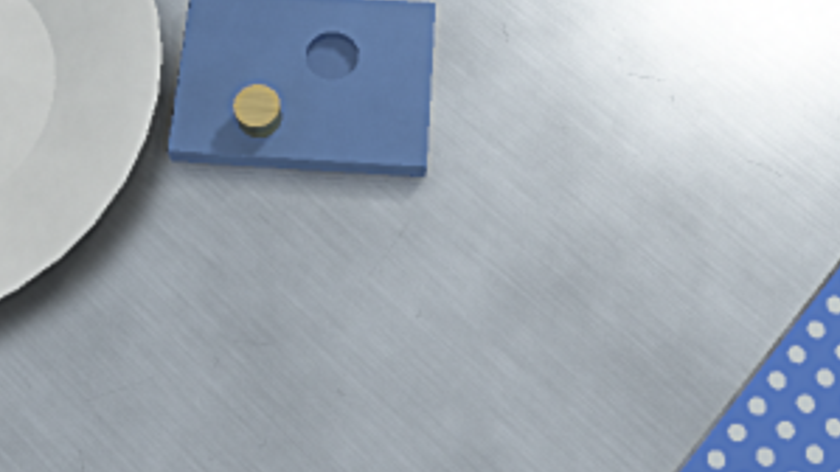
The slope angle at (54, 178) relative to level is 21°.
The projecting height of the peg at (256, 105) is 0.5 inches.
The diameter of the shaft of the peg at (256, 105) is 0.7 inches.
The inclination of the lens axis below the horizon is 73°.
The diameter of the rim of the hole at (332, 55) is 0.8 inches.
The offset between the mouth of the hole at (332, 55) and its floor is 0.2 inches.
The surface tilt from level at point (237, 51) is 0°.
